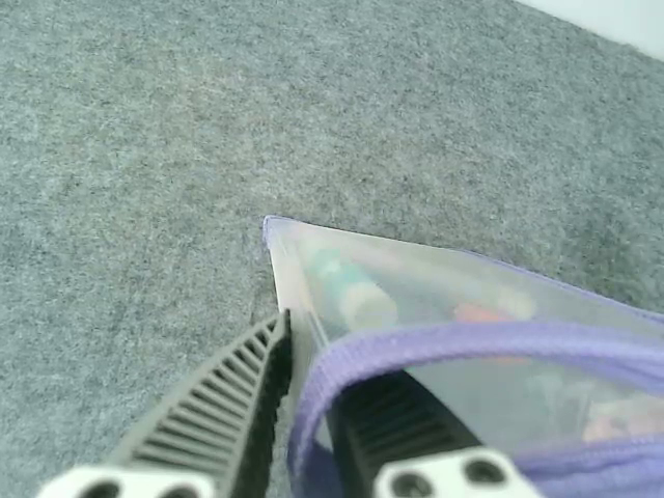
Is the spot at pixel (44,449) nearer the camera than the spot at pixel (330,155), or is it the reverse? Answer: spot at pixel (44,449)
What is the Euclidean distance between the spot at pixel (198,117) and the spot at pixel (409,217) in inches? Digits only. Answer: 6.1
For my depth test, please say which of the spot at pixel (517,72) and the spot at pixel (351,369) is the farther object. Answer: spot at pixel (517,72)
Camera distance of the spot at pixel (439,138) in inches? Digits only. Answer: 13.7
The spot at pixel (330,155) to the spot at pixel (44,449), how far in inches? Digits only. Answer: 9.3
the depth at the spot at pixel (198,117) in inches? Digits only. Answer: 12.3
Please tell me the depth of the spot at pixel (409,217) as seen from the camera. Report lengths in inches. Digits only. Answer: 12.6
